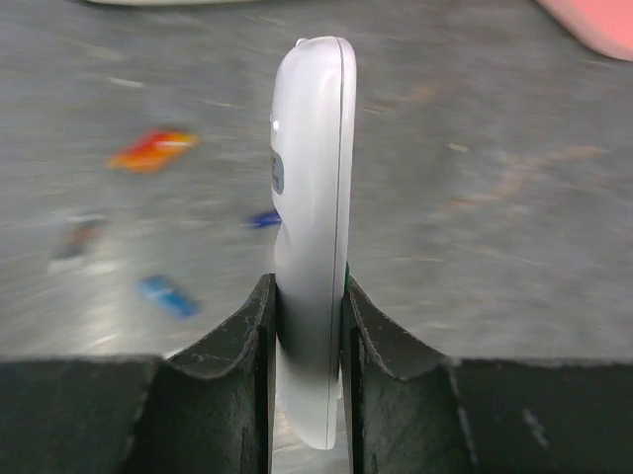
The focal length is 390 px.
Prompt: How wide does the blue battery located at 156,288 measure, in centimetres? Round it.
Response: approximately 2 centimetres

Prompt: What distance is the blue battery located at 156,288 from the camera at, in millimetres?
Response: approximately 288 millimetres

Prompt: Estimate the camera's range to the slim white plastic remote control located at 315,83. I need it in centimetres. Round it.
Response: approximately 9 centimetres

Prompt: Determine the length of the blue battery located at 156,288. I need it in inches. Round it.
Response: approximately 2 inches

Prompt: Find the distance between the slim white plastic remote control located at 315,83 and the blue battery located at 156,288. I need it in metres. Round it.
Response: approximately 0.24 metres

